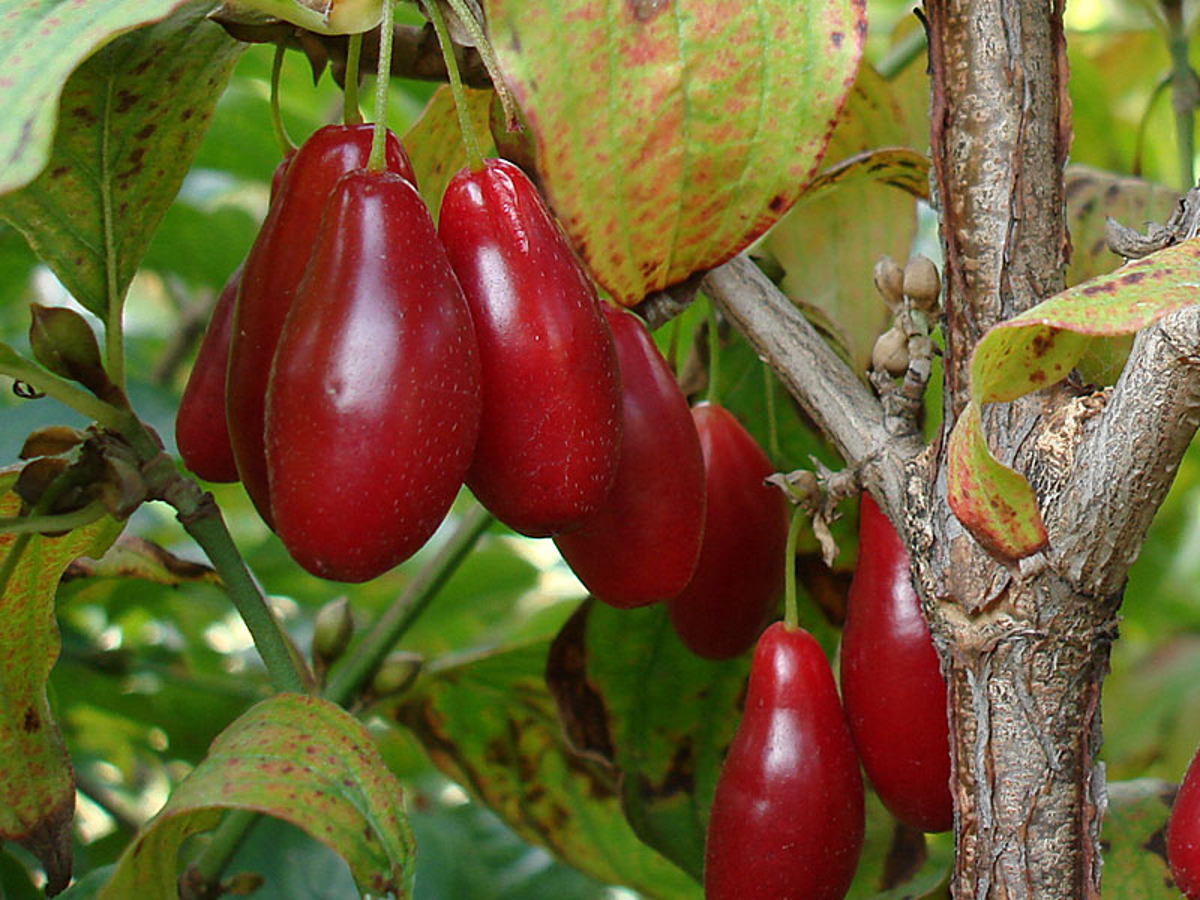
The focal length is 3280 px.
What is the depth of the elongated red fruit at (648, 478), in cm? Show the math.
Endpoints: (644, 324), (591, 595)
Physical span ≈ 2.0 cm
Span in pixels = √((644 − 591)² + (595 − 324)²) = 276 px
Distance = focal length × physical span ÷ span in pixels = 3280 × 2.0 ÷ 276 = 23.8 cm
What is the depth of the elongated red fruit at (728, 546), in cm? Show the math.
Endpoints: (732, 414), (703, 658)
Physical span ≈ 1.9 cm
Span in pixels = √((732 − 703)² + (658 − 414)²) = 246 px
Distance = focal length × physical span ÷ span in pixels = 3280 × 1.9 ÷ 246 = 25.3 cm
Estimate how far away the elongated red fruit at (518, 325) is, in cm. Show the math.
Endpoints: (509, 163), (552, 536)
Physical span ≈ 2.5 cm
Span in pixels = √((552 − 509)² + (536 − 163)²) = 375 px
Distance = focal length × physical span ÷ span in pixels = 3280 × 2.5 ÷ 375 = 21.9 cm
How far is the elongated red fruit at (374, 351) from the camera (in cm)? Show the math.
Endpoints: (363, 170), (361, 584)
Physical span ≈ 2.7 cm
Span in pixels = √((363 − 361)² + (584 − 170)²) = 414 px
Distance = focal length × physical span ÷ span in pixels = 3280 × 2.7 ÷ 414 = 21.4 cm
